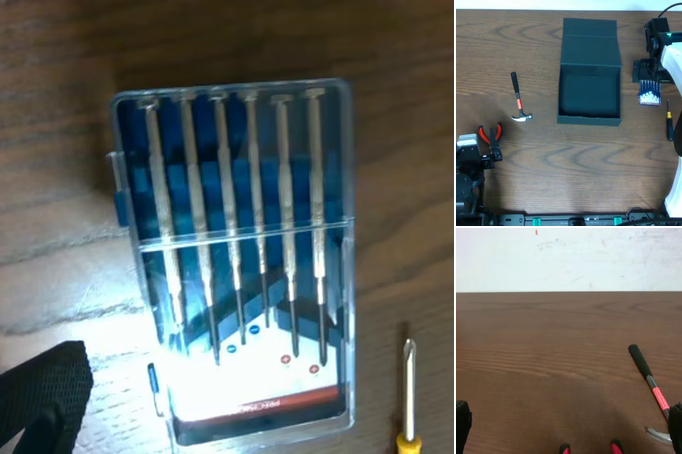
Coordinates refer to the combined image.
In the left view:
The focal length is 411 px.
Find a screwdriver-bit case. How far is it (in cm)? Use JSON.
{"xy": [232, 253], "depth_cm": 13.8}
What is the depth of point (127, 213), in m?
0.124
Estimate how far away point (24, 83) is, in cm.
12.0
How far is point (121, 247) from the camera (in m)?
0.139
